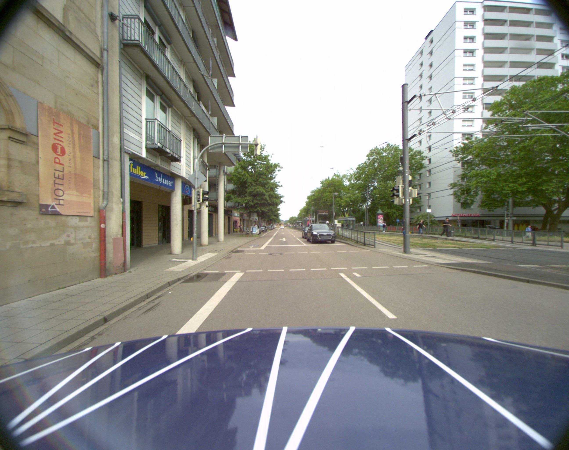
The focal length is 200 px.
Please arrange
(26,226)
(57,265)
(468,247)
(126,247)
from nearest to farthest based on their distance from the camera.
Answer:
(26,226) → (57,265) → (126,247) → (468,247)

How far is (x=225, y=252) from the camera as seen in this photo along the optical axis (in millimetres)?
11868

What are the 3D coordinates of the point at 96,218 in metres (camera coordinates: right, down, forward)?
(-4.85, -0.23, 5.13)

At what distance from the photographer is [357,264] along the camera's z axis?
802cm

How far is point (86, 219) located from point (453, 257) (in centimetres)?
1345

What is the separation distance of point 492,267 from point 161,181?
13.3 metres

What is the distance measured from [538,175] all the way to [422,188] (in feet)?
85.5

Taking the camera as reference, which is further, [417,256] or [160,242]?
[160,242]

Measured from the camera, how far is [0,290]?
11.3ft

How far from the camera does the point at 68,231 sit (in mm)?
4513

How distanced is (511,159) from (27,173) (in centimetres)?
4496

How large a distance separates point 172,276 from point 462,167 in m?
53.5

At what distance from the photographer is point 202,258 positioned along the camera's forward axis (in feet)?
32.5

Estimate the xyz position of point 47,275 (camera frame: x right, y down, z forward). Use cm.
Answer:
(-488, 98, 409)

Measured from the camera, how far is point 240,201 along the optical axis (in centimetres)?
2574

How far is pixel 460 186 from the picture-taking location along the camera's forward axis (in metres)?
36.3

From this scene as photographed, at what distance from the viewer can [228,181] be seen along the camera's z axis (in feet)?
113

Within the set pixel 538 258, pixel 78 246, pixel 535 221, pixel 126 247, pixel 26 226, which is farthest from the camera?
pixel 535 221

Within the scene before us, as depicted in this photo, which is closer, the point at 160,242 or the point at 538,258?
the point at 538,258

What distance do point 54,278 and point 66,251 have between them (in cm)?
60

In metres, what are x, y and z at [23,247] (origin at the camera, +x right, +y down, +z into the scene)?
(-4.89, 0.37, 3.73)

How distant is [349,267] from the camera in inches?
293

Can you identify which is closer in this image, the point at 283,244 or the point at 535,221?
the point at 283,244
